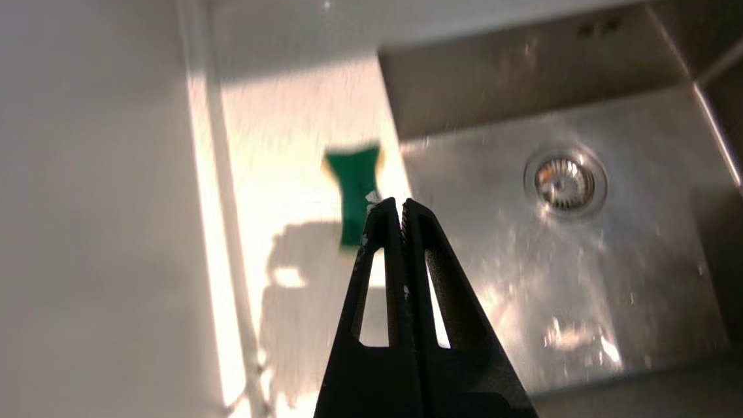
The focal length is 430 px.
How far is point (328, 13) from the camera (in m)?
0.438
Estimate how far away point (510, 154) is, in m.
0.627
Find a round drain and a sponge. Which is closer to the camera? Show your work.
Round drain: pixel (564, 182), depth ≈ 61.0 cm
Sponge: pixel (352, 165), depth ≈ 38.0 cm
Comparison: 38.0 < 61.0
Closer: sponge
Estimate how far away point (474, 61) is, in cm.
48.4
